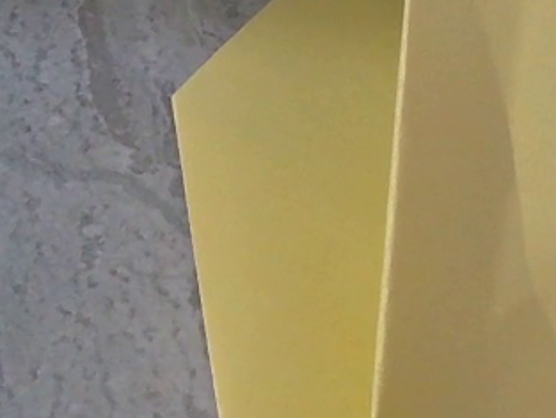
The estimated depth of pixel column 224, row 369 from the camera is 4.6 inches.
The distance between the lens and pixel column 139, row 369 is 4.6 inches.
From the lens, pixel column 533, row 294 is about 4.6 inches away.
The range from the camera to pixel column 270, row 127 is 5.3 inches.
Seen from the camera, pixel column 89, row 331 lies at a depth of 4.7 inches.
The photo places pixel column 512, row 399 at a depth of 4.3 inches.
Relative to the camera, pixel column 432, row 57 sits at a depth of 4.3 inches.
